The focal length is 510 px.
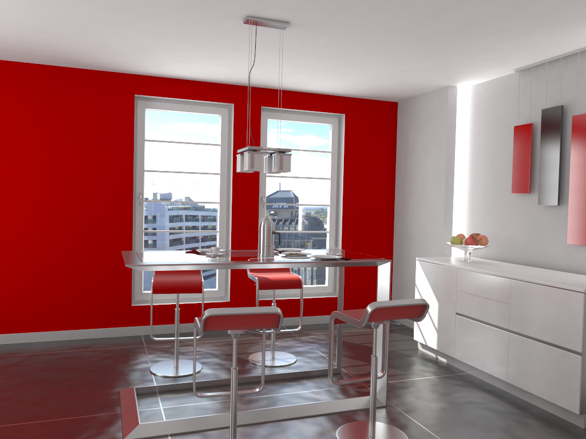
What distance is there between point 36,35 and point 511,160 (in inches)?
162

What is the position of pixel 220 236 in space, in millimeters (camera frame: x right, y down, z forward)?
(-780, 182, 5469)

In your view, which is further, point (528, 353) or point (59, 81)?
point (59, 81)

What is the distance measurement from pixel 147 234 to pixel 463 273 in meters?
3.09

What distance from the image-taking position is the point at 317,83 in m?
5.18

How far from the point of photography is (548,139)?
4.16 meters

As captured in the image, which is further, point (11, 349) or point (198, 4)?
point (11, 349)

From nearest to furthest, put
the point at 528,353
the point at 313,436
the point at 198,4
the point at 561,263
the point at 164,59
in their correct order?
the point at 313,436, the point at 198,4, the point at 528,353, the point at 561,263, the point at 164,59

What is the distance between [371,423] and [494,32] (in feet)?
9.03

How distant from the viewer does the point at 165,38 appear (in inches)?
153

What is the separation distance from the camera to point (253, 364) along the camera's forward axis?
14.0ft

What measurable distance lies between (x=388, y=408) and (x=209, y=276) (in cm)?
265

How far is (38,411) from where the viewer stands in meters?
3.22

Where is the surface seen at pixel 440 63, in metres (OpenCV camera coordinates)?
(1.27, -1.34, 4.37)

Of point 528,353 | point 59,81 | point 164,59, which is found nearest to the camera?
point 528,353

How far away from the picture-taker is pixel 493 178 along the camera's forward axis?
483 centimetres

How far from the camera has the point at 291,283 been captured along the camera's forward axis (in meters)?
4.26

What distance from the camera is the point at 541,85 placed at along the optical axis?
169 inches

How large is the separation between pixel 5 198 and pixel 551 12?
15.2 feet

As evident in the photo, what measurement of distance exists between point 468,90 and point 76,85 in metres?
3.86

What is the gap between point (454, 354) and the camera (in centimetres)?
427

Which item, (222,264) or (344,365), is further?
(344,365)

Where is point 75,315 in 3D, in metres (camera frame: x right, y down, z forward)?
(-2.10, 0.93, 4.90)
